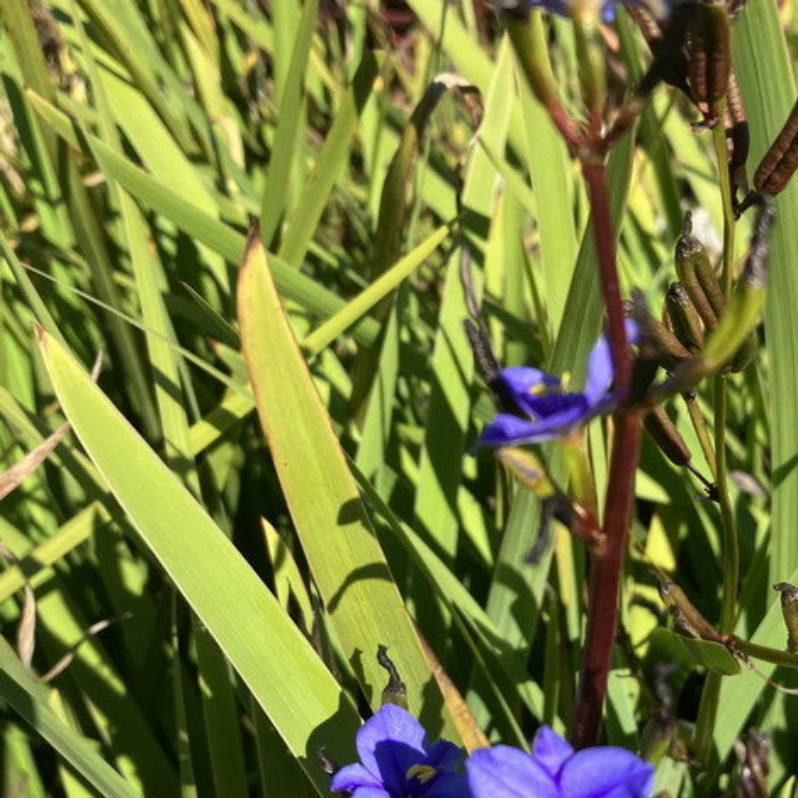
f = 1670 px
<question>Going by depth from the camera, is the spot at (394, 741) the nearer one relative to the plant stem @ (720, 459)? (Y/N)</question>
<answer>Y</answer>
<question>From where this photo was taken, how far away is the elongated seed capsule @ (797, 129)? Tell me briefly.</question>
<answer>The camera is 22.4 cm from the elongated seed capsule @ (797, 129).</answer>
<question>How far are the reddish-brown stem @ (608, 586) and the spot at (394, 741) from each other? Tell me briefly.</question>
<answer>3.9 cm</answer>
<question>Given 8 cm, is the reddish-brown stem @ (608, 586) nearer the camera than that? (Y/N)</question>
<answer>N</answer>
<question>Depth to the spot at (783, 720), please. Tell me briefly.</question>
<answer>That's 32.2 cm.</answer>
